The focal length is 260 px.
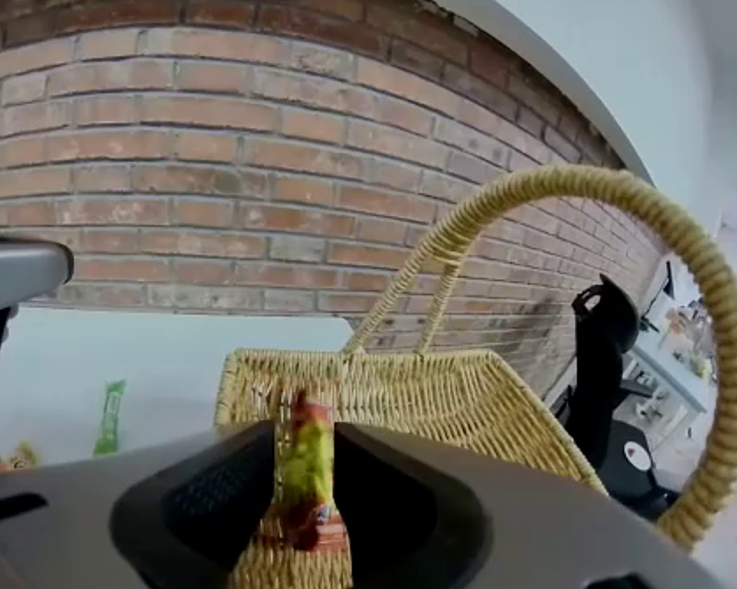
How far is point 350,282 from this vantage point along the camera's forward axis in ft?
1.99

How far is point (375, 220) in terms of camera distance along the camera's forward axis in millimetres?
560

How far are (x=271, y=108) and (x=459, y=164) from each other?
41.8 cm

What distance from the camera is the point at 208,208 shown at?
0.41 m

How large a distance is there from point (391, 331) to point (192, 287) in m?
0.51

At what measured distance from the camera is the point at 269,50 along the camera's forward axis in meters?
0.33

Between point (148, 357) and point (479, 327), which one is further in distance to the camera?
point (479, 327)

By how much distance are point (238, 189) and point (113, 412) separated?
0.41m

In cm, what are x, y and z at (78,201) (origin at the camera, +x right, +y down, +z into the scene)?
(-49.8, -17.4, 28.1)

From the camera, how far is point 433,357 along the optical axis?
0.623ft

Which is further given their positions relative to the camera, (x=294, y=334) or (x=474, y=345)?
(x=474, y=345)

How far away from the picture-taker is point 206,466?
0.06 meters

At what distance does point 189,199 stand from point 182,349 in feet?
0.89

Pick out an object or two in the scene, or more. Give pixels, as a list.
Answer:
- red-and-yellow packet (308, 459)
- handle (727, 313)

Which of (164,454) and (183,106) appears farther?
(183,106)

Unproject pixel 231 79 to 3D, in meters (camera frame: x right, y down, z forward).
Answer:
(-0.202, -0.355, 0.324)

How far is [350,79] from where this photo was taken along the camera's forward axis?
40.5 cm

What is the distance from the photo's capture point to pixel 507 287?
0.86 metres
